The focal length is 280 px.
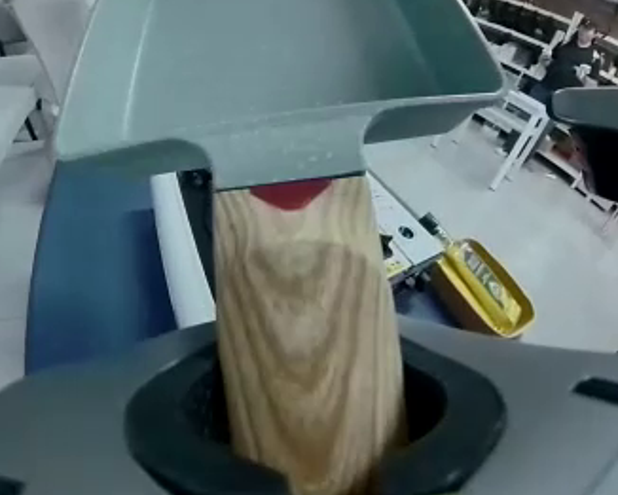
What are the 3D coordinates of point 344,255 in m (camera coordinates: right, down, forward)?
(0.009, 0.002, 0.075)

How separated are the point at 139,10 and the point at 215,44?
5.6 cm

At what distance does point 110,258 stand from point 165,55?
0.297 metres

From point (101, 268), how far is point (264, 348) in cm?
34.1

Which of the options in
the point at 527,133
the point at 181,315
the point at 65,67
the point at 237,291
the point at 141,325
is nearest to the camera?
the point at 237,291

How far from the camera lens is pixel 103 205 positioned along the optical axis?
0.368 m

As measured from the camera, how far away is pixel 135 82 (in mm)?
113

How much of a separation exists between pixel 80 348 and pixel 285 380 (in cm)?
30.1

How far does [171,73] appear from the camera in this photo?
114 mm

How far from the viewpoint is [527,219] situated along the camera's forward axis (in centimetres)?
203.0

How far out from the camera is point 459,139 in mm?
2787

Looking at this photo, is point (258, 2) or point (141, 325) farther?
point (141, 325)

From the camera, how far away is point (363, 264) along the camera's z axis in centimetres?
7.5

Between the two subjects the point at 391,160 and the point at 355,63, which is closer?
the point at 355,63

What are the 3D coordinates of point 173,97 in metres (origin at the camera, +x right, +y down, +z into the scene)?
(-0.066, -0.068, 0.114)

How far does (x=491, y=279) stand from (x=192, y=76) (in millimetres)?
446

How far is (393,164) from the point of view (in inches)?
80.63

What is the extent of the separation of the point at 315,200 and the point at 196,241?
0.244 meters

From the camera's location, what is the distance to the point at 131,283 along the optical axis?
0.316 meters

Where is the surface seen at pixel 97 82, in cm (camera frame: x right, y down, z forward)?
(-9.7, -6.8, 9.4)

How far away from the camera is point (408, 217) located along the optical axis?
0.412 metres

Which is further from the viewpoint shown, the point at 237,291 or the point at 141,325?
the point at 141,325

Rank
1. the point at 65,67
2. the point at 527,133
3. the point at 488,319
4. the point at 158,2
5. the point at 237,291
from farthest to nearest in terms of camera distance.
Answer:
the point at 527,133
the point at 65,67
the point at 488,319
the point at 158,2
the point at 237,291
